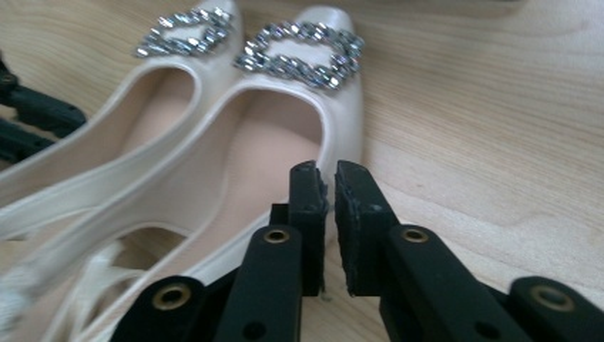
[INFO] foreground pick, the jewelled buckle at pixel 325,77 vs the shoe at pixel 284,120: The jewelled buckle.
[INFO] approx. length of the jewelled buckle at pixel 325,77: 0.054 meters.
